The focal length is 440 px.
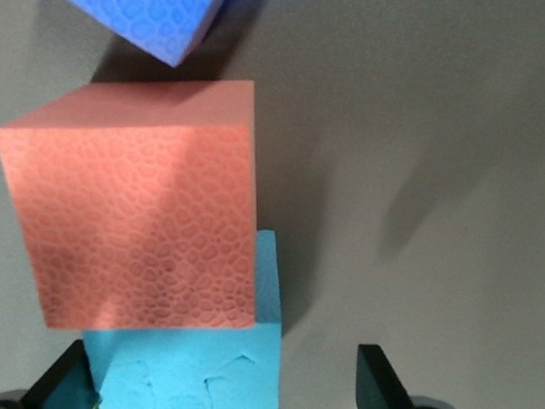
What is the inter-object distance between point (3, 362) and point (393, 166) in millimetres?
199

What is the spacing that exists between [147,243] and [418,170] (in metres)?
0.110

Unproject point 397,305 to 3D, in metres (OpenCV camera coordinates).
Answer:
(0.056, 0.045, 0.198)

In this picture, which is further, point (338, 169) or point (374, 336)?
point (374, 336)

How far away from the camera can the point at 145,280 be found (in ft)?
0.379

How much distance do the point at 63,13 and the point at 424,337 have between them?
7.84 inches

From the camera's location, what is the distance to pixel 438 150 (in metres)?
0.169

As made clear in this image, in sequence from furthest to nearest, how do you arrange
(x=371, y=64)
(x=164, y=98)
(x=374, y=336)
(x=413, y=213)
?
(x=374, y=336) > (x=413, y=213) > (x=371, y=64) > (x=164, y=98)

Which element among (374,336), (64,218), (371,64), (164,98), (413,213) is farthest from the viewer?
(374,336)

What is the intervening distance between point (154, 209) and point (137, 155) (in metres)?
0.014

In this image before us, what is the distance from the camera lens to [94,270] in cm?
11.4

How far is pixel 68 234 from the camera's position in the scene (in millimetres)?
109

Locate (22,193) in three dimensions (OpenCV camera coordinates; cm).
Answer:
(-6.1, -0.3, 10.4)

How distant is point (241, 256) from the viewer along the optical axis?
0.373 feet

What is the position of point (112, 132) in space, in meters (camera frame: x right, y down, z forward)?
(-0.036, -0.016, 0.099)

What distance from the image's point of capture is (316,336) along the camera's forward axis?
0.204 metres

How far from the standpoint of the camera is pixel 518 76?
0.521ft

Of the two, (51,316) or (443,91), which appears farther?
(443,91)

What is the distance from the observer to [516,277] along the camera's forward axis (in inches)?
7.67

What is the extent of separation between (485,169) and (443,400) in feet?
0.404

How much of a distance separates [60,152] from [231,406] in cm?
9.4

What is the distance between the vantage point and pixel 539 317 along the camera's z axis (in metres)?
0.204

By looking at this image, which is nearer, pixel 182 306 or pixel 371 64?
pixel 182 306
